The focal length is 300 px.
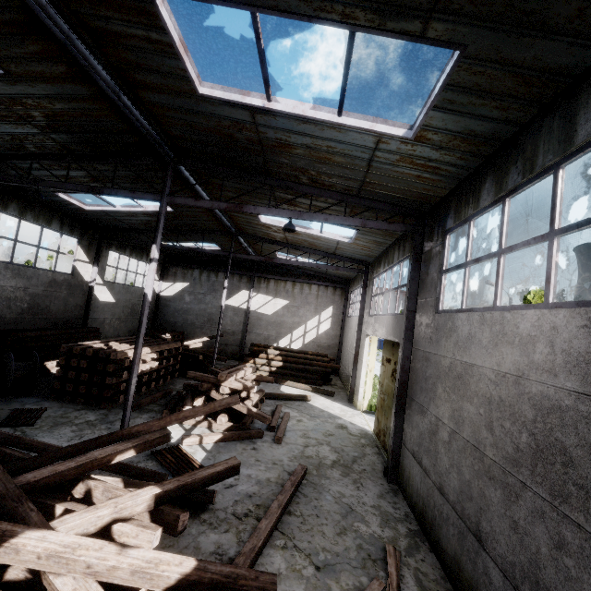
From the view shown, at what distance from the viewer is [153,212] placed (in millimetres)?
14672

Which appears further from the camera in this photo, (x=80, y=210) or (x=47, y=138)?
(x=80, y=210)

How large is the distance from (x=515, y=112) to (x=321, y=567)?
8.24 metres

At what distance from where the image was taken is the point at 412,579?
517 centimetres

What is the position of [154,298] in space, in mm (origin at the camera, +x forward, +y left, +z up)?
(24828, 11832, -272)

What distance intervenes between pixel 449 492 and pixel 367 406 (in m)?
10.2

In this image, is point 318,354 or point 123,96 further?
point 318,354

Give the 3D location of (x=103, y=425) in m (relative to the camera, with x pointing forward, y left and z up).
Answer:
(9.43, 6.11, -4.14)

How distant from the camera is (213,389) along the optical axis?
10.8 metres

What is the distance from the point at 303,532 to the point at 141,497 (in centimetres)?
337

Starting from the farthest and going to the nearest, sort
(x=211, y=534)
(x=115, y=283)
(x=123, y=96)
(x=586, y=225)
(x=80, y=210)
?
1. (x=115, y=283)
2. (x=80, y=210)
3. (x=123, y=96)
4. (x=211, y=534)
5. (x=586, y=225)

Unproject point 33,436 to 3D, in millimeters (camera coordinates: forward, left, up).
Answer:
(8164, 7233, -3891)

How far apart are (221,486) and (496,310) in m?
7.06

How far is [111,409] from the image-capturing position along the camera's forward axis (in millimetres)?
10773

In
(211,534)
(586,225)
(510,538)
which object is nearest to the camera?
(586,225)

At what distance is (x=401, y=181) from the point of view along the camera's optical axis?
7.53 metres

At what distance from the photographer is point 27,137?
8.59m

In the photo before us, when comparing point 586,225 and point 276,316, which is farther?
point 276,316

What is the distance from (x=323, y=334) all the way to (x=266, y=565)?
64.4 feet

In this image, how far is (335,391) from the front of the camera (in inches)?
734

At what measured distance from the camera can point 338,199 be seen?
897cm

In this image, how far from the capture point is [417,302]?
8.55m

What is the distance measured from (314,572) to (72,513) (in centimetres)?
392
